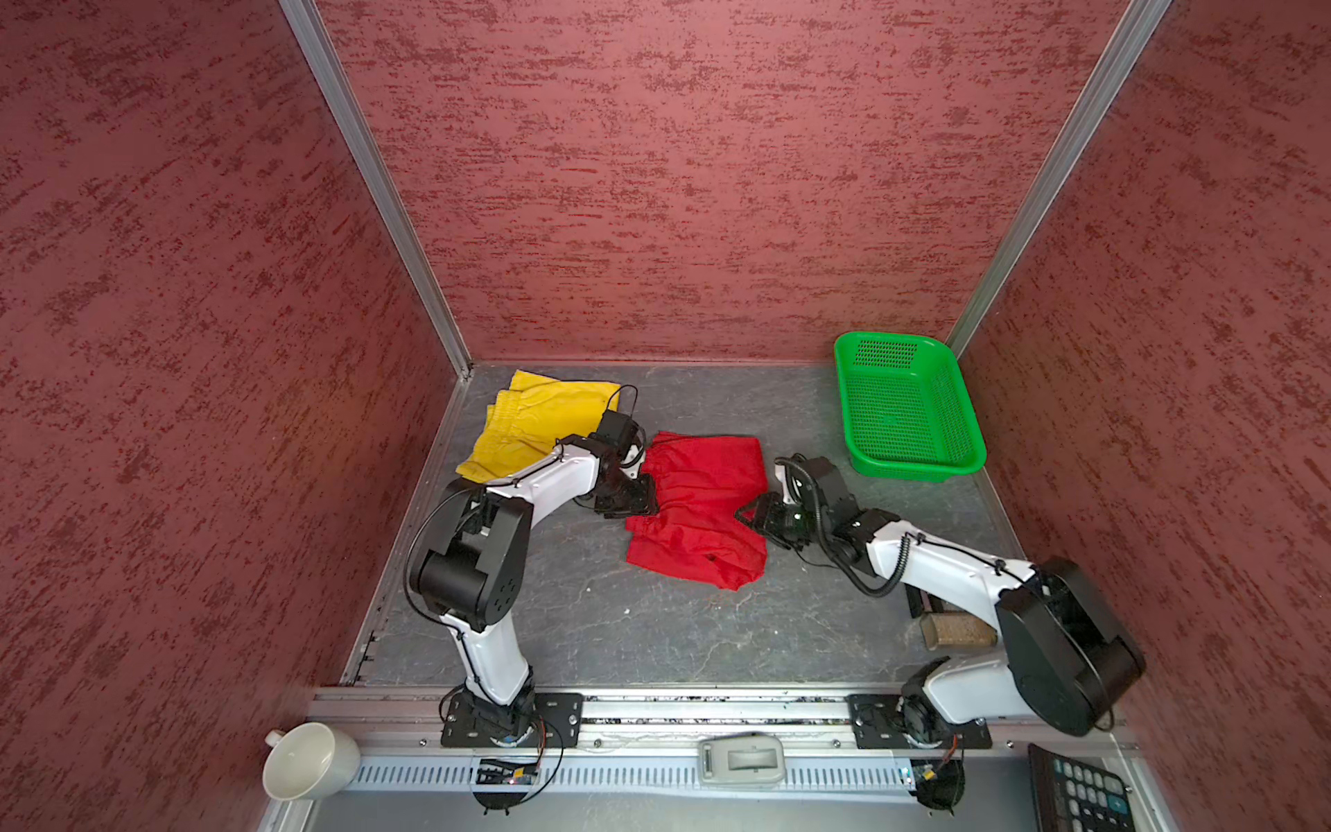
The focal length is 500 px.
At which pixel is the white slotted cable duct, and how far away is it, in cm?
(365, 774), 71.1 cm
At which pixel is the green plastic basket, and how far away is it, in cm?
(906, 407), 115.2 cm
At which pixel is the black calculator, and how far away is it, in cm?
(1069, 795), 68.2 cm
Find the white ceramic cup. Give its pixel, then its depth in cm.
(304, 762), 67.6 cm
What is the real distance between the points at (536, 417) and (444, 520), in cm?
59.1
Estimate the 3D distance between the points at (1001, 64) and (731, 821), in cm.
118.4
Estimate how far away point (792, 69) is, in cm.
77.6
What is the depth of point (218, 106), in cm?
60.9
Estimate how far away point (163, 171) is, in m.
0.54
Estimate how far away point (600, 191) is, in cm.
93.0
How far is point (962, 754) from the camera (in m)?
0.70
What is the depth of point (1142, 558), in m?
0.74
